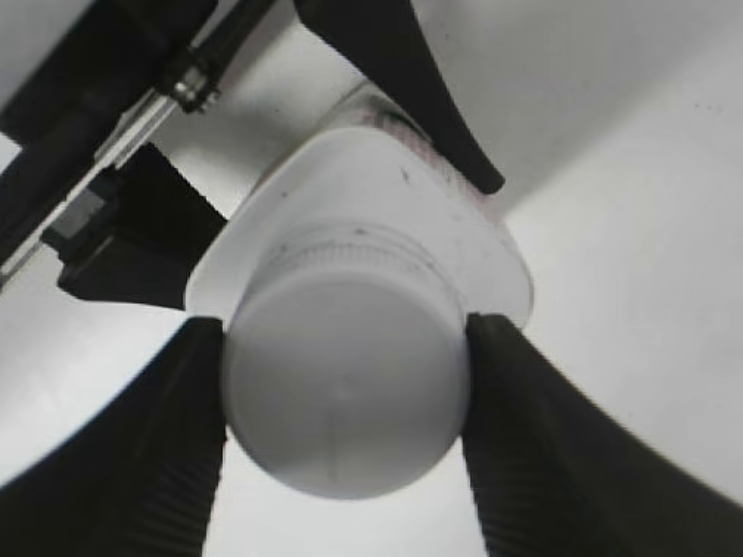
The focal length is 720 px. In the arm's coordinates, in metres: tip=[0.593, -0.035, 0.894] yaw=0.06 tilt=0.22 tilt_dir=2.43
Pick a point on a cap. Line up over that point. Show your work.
Cap: at (339, 401)
Going straight down, the gripper lands at: (347, 371)
Error right in the picture ~ 0.001 m
Error up in the picture ~ 0.002 m
Picture right, in the arm's axes = (cos(yaw), sin(yaw)) = (cos(0.06), sin(0.06)) = (0.998, 0.060)
Picture up, in the arm's axes = (-sin(yaw), cos(yaw)) = (-0.060, 0.998)
Move = error right * picture right + error up * picture up = 0.001 * (0.998, 0.060) + 0.002 * (-0.060, 0.998) = (0.001, 0.002) m
Goal = tip + move = (0.593, -0.035) + (0.001, 0.002) = (0.594, -0.033) m
Length of the move = sqrt(0.001**2 + 0.002**2) = 0.002 m
Lined up already (within 0.02 m)? 0.002 < 0.02, so yes
